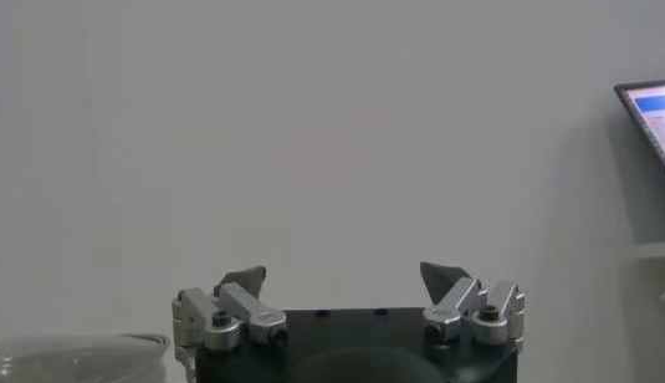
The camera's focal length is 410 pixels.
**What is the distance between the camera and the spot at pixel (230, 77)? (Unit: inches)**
The spot at pixel (230, 77) sits about 24.8 in away.

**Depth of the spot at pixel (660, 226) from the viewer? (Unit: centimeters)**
Around 59.1 cm.

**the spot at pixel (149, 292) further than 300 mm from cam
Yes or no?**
Yes.

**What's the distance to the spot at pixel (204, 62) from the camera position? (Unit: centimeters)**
It's 63.2 cm away.

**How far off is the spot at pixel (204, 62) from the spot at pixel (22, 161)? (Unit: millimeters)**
I get 304 mm.

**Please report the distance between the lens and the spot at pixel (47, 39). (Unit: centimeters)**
The spot at pixel (47, 39) sits about 63.2 cm away.

